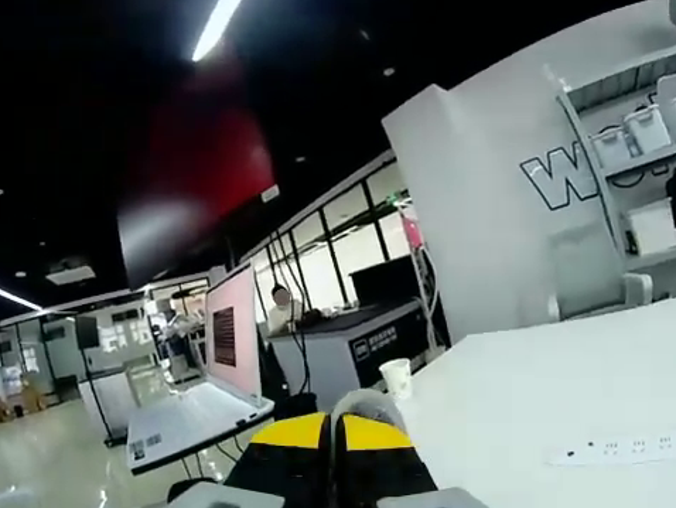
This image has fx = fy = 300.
Pixel (142, 265): how much farther than pixel (488, 501)? No need to be exact. Tell me briefly.
About 0.4 m further away.
Compute the depth of pixel (396, 205) in camera coordinates. No need to be exact. Tell me briefly.
About 3.7 m.
Compute the norm of the vector from pixel (142, 265) to pixel (396, 205). No need to be exact. Tell me briefly.
Straight line: 3.4 m.
the depth at pixel (330, 190)? No need to be exact. Tell me briefly.
Maybe 4.6 m.
If I'm looking through this camera, how far away is pixel (451, 270)? No need to be exact. Tell me briefly.
2.6 m or so.
Which one is deeper in the image, pixel (467, 200) or pixel (454, 436)? Tell me briefly.
Pixel (467, 200), I'd say.
How far is pixel (488, 501) to pixel (467, 200)? No need to be exact. Tell me briefly.
Just about 2.5 m.
